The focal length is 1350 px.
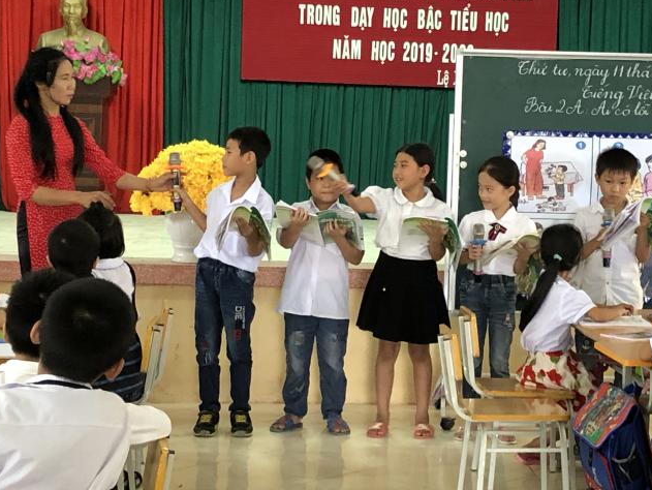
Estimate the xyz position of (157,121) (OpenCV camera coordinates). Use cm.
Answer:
(-145, -107, 1172)

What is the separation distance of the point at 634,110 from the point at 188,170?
2019 millimetres

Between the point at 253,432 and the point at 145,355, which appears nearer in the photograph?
the point at 145,355

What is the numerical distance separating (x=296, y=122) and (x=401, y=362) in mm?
5781

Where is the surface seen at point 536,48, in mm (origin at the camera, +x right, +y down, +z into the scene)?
(1836, -1715, 11707)

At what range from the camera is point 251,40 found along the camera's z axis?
38.2 ft

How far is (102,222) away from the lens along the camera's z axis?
4.61 m

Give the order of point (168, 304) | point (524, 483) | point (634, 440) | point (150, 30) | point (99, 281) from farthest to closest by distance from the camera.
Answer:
point (150, 30)
point (168, 304)
point (524, 483)
point (634, 440)
point (99, 281)

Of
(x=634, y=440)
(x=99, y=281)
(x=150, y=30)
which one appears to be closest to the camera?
(x=99, y=281)

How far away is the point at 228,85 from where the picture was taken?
1177 cm

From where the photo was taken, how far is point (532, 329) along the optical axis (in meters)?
4.79

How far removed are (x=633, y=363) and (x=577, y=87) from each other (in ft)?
6.64

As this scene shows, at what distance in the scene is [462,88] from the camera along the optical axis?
19.0 ft

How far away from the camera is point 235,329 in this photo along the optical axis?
18.5ft

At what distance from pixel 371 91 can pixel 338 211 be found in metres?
6.43

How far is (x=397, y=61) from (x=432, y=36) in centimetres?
37

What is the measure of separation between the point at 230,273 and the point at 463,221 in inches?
38.3

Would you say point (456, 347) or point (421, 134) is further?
point (421, 134)

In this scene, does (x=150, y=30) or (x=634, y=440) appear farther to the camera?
(x=150, y=30)

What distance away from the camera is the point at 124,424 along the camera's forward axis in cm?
246

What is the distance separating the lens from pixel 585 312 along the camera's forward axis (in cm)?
471

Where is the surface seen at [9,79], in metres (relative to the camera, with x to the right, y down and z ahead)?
(-2.68, -1.41, 11.58)

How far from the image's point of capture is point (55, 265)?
4042mm
